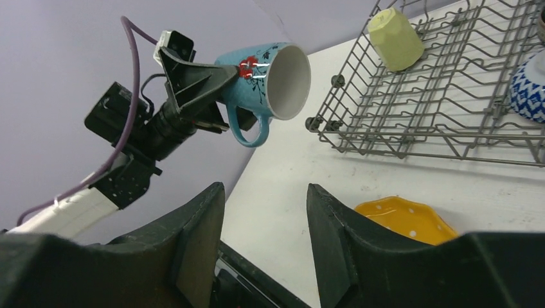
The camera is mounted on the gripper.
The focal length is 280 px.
How far away does the blue-white bowl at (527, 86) sit from the point where this was shot?
Depth: 35.0 centimeters.

How far away does the blue mug at (269, 89) sit from the point where this was shot?
Depth: 29.9 centimeters.

How far away does the orange plate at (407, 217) sit from the point where this was shot?
Depth: 37.2 centimeters.

Tell me the sideways offset of the blue-white bowl relative to the end effector.
33.0 centimeters to the right.

